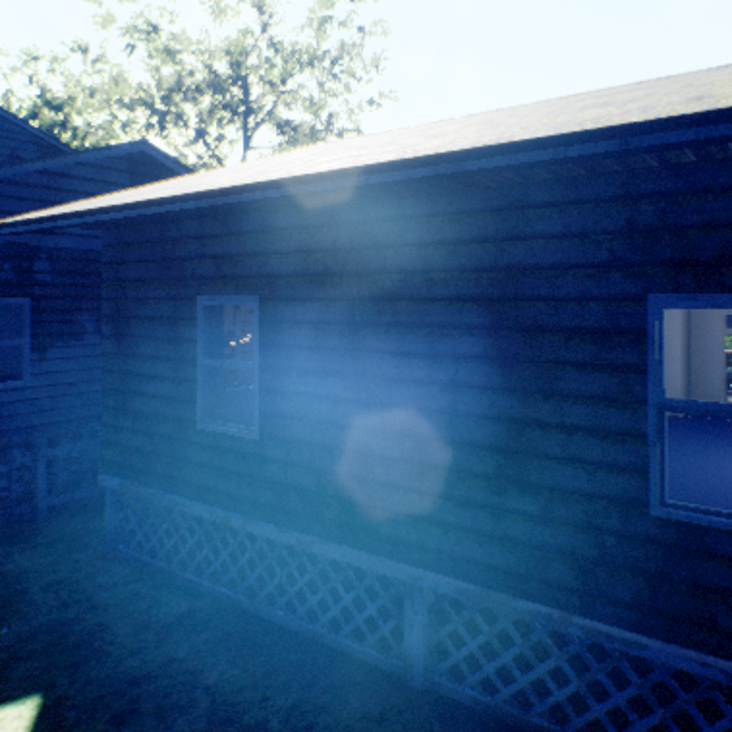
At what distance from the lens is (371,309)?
5.93 m

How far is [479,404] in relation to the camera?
5.38m

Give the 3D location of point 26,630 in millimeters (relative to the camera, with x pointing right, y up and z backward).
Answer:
(-3646, -2770, -6909)

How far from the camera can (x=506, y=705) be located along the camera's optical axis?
564cm

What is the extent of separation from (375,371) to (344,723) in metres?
2.95

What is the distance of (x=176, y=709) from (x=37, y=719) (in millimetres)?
1144

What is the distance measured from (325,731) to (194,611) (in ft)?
8.19

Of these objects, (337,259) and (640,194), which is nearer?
(640,194)

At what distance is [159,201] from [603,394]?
4243 mm

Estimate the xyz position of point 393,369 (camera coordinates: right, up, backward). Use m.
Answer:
(0.25, 0.00, -5.86)

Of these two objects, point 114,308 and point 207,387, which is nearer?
point 207,387

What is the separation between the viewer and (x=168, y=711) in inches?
223

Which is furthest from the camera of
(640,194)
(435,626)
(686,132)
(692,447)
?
(692,447)

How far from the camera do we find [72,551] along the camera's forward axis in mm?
8950

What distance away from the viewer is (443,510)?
5698 millimetres

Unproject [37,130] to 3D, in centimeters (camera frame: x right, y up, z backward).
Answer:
(-1102, 795, -1962)

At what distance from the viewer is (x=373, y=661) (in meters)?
6.40

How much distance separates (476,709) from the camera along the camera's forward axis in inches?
226

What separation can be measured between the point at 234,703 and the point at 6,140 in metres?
20.2

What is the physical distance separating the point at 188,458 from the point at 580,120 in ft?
19.2

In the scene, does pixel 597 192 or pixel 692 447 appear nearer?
pixel 597 192

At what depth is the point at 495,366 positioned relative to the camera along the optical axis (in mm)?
5263

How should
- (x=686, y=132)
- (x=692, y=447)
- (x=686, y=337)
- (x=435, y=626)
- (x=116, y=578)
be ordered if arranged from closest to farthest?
1. (x=686, y=132)
2. (x=435, y=626)
3. (x=116, y=578)
4. (x=692, y=447)
5. (x=686, y=337)
